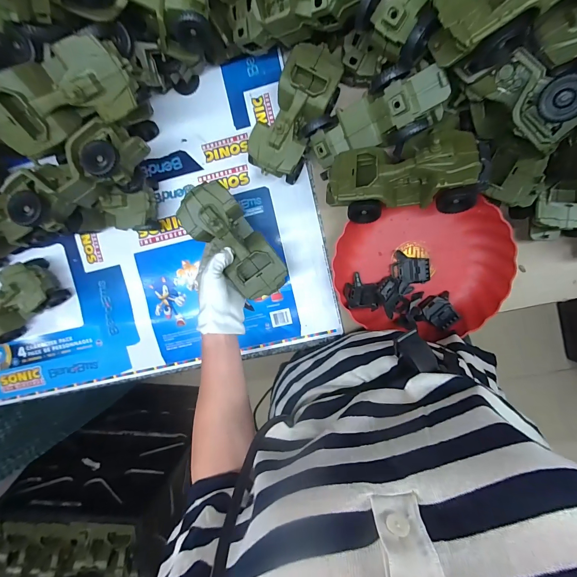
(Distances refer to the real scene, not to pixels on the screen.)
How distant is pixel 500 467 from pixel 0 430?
32.33 inches

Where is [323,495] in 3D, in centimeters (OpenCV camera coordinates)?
(2.3, 13.8, 20.5)

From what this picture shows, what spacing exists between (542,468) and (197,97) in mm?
610

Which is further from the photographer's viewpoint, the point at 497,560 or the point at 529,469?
the point at 529,469

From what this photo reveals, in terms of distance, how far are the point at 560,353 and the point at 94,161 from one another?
1.55 m

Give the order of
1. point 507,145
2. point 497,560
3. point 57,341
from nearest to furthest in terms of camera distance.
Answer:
1. point 497,560
2. point 507,145
3. point 57,341

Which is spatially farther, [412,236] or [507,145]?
[412,236]

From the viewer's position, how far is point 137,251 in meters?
0.54

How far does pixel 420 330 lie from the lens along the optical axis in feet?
1.57

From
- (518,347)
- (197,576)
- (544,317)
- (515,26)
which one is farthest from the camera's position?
(518,347)

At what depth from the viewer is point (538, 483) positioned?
6.89 inches

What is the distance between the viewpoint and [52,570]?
0.68 m

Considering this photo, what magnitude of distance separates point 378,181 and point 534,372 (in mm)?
1378

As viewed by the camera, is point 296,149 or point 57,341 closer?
point 296,149

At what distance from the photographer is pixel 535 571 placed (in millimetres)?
149

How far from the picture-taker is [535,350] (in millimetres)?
1258

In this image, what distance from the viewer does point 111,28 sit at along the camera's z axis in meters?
0.36

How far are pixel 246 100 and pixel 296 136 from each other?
122mm

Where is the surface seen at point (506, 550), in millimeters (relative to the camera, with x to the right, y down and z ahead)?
(111, 134, 157)

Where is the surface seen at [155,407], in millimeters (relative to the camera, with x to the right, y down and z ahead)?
(-474, 424, 1097)

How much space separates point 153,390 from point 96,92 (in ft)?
3.31

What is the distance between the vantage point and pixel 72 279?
55.8cm

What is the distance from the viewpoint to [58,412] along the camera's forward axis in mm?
712
